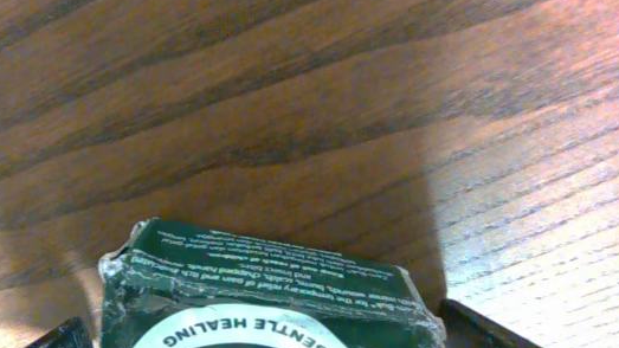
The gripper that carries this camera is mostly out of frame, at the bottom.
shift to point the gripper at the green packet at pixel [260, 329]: right 0.2 cm / up 2.2 cm
